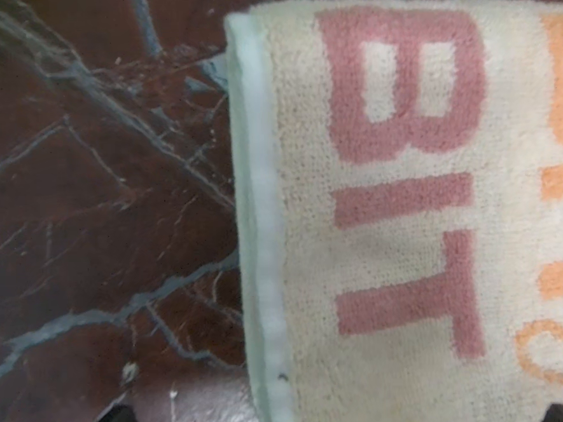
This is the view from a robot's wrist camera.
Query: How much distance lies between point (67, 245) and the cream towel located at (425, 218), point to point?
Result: I'd say 9.3 cm.
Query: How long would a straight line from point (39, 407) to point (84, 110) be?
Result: Roughly 7.2 cm.
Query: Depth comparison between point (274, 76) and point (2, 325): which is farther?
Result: Point (2, 325) is further away.
